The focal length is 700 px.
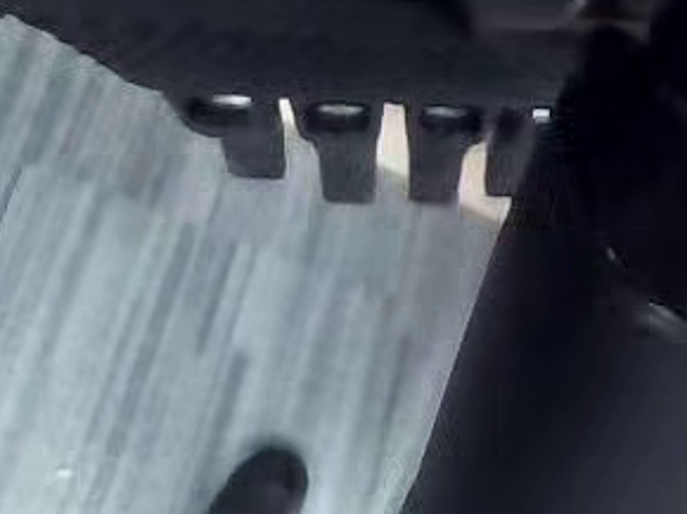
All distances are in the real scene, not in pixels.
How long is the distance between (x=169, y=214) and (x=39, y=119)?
0.381 feet

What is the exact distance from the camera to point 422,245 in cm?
70.8

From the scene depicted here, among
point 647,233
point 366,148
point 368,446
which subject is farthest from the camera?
point 368,446

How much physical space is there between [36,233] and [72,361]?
101mm

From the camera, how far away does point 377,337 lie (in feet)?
2.198

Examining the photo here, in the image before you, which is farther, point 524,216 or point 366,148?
point 366,148

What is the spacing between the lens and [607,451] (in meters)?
0.044

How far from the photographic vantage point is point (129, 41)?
7.0 centimetres

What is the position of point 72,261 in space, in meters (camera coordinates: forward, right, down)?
(0.590, -0.208, 0.005)

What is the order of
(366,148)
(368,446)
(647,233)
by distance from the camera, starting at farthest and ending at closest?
(368,446) > (366,148) > (647,233)

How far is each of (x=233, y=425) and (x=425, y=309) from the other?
0.697ft

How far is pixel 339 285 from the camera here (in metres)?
0.667

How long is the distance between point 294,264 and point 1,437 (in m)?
0.259

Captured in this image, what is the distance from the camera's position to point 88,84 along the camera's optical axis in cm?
62.2

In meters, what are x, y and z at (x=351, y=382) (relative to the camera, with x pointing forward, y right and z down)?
(0.652, 0.007, 0.116)

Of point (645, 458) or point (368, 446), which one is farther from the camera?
point (368, 446)

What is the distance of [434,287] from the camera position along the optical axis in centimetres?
70.4

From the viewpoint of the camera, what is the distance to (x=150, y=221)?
0.617m

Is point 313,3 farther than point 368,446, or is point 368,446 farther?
point 368,446

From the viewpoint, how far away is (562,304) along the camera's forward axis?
4.5 centimetres

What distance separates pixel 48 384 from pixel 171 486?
0.121 m

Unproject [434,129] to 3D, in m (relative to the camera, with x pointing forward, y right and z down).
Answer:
(0.127, 0.016, -0.023)

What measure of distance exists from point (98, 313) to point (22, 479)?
5.16 inches
